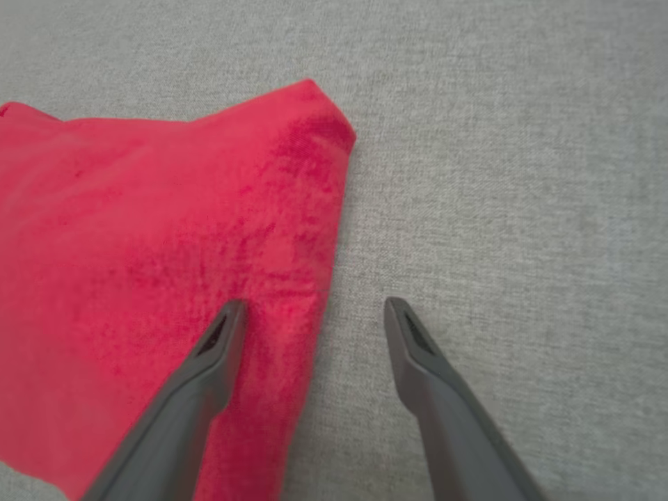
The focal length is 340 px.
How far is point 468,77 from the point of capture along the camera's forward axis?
137mm

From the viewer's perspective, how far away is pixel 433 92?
5.42 inches

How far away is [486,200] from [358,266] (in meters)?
0.047

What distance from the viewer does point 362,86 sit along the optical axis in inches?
5.76

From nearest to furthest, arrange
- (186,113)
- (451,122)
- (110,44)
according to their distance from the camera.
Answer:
(451,122) < (186,113) < (110,44)

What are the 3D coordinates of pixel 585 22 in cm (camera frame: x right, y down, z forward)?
(9.4, -8.5, 13.7)

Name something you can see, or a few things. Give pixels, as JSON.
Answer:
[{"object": "red cloth", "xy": [108, 264]}]

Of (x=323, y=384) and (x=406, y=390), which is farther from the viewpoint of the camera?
(x=323, y=384)

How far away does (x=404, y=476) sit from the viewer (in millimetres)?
97

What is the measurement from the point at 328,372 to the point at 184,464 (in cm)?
5.7

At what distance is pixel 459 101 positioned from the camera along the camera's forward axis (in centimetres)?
13.4

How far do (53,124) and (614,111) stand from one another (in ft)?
0.740

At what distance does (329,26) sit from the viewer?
0.166m

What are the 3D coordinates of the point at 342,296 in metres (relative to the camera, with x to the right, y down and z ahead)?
(0.002, 0.015, 0.116)

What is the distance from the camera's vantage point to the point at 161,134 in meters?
0.130

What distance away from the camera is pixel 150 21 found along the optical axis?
0.209 metres

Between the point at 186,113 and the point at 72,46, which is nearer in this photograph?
the point at 186,113

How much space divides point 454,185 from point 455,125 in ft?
0.080
